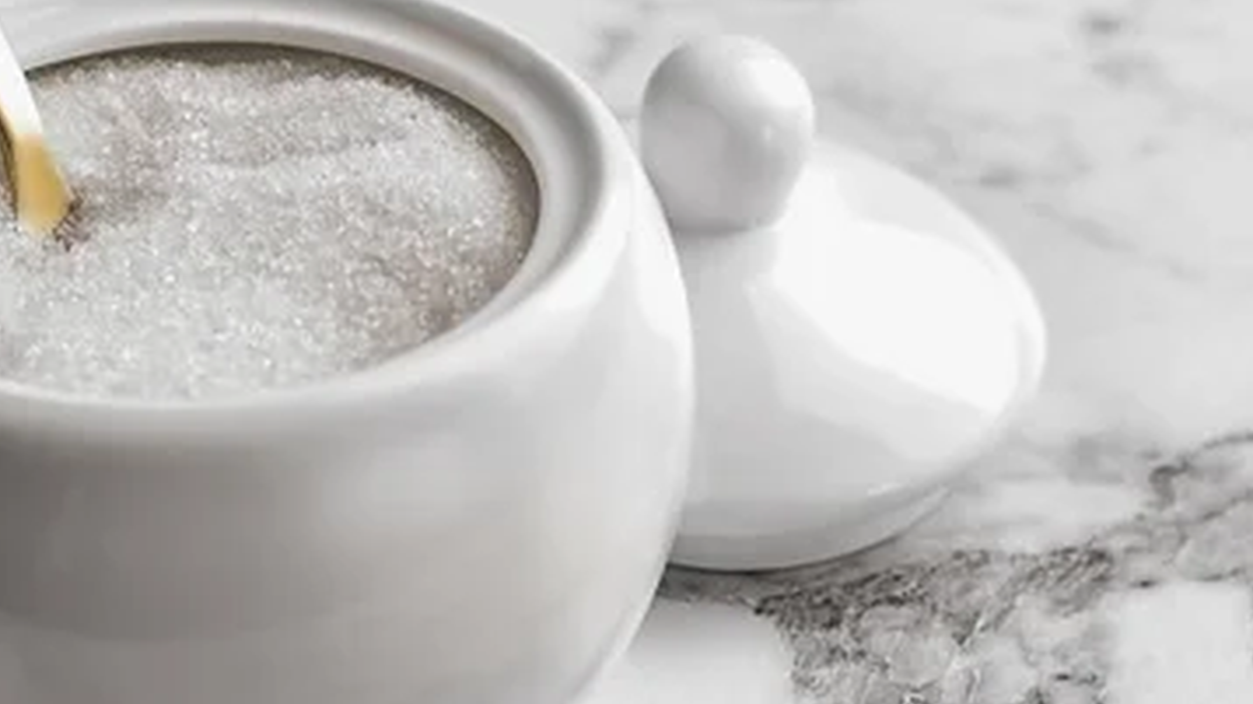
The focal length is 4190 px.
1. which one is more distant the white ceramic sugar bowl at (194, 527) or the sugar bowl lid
sugar bowl lid
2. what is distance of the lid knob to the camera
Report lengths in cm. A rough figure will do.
46
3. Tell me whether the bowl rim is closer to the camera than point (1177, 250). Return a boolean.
true
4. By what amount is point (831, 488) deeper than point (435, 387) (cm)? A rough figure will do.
8
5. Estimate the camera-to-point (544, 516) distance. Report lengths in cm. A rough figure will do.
38
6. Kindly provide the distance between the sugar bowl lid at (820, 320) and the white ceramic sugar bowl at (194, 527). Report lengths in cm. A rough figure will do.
11
